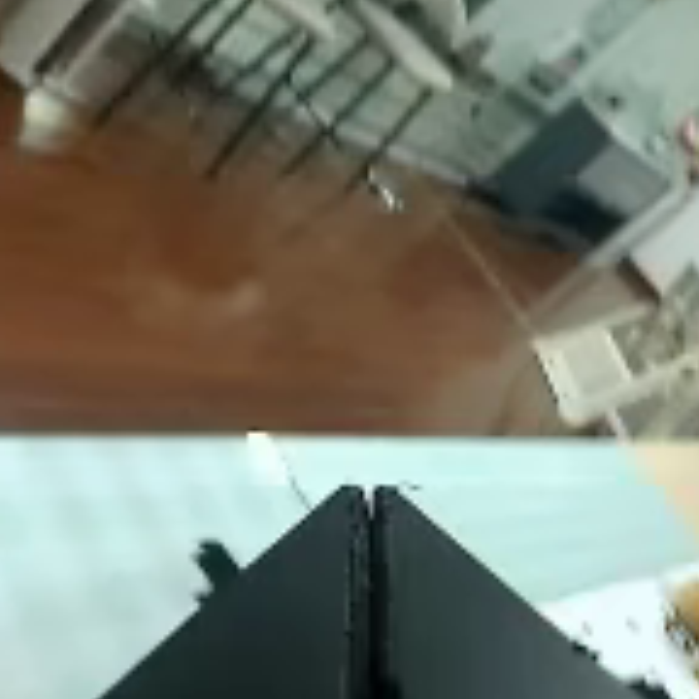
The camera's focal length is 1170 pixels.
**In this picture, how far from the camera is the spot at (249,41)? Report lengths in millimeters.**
3737mm from the camera.

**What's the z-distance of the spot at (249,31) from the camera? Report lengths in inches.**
About 146in.

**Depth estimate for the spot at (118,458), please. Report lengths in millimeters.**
It's roughly 1014mm from the lens.

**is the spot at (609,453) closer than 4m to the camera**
yes

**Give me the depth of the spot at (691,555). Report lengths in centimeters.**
Around 199cm.

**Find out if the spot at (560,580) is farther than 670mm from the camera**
yes

